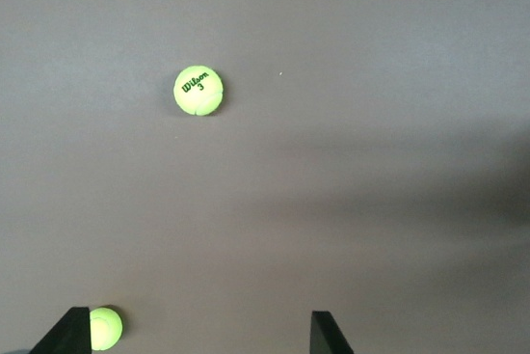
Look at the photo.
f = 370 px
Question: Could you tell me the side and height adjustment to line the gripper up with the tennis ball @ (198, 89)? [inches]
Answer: 1.0 inches to the left, 6.6 inches up

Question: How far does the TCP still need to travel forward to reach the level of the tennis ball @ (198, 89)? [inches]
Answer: 13.8 inches

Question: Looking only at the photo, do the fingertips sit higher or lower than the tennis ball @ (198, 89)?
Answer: lower

